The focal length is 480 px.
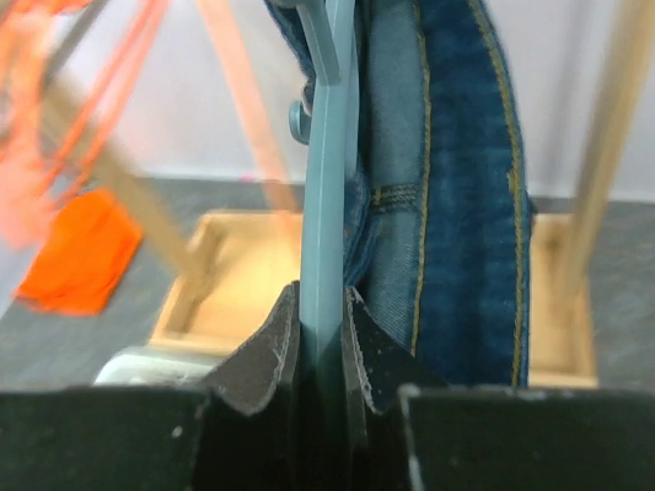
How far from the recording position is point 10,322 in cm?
84.4

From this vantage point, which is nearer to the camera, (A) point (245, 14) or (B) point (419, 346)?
(B) point (419, 346)

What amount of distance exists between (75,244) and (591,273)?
2.796 ft

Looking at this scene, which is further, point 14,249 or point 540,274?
point 14,249

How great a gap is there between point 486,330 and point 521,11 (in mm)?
477

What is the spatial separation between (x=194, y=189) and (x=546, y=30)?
0.652 meters

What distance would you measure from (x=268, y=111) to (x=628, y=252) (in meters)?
0.562

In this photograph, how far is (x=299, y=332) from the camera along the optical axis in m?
0.105

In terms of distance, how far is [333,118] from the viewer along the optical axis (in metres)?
0.132

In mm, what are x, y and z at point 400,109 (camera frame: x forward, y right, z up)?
(199, 30, 57)

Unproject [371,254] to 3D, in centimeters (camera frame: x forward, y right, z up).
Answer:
(19.1, 1.7, -0.4)

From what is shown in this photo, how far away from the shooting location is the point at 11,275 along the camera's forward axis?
0.927 m

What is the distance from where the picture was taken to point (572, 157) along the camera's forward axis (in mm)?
670

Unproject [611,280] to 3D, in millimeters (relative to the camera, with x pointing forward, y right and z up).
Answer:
(628, 374, -46)

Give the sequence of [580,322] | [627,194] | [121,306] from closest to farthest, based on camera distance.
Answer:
[580,322] < [627,194] < [121,306]

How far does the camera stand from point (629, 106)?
1.123ft

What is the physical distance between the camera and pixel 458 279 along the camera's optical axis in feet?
0.596

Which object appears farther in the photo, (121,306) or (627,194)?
(121,306)

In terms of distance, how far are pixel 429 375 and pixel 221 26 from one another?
2.207 feet

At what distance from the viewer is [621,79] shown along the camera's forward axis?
33.1 cm

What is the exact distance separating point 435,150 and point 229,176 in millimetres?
772

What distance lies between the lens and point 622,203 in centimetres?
68.8

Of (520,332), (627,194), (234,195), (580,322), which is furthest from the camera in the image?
(234,195)
